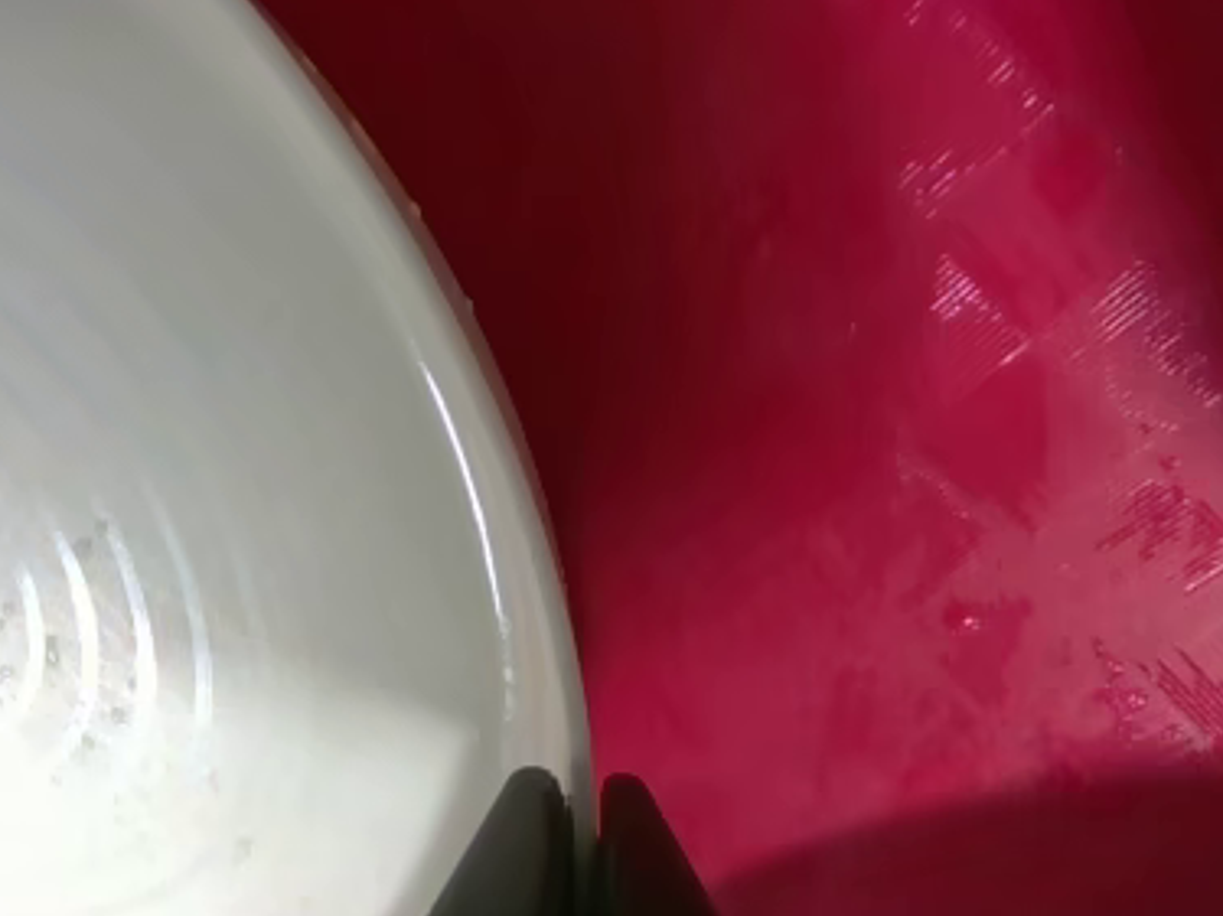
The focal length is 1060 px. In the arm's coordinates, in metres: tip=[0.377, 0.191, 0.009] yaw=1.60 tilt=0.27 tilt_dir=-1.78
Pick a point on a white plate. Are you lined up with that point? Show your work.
White plate: pixel (86, 572)
Where the gripper would land: (612, 724)
Error right in the image ≈ -0.058 m
Error up in the image ≈ 0.012 m
Image right, in the arm's axes = (cos(yaw), sin(yaw)) = (cos(1.60), sin(1.60)) = (-0.029, 1.000)
Image up, in the arm's axes = (-sin(yaw), cos(yaw)) = (-1.000, -0.029)
Move = error right * image right + error up * image up = -0.058 * (-0.029, 1.000) + 0.012 * (-1.000, -0.029) = (-0.010, -0.058) m
Goal = tip + move = (0.377, 0.191) + (-0.010, -0.058) = (0.367, 0.133) m
Distance to move = sqrt((-0.010)^2 + (-0.058)^2) = 0.059 m
Lined up (within 0.02 m)? 0.059 >= 0.02, so no
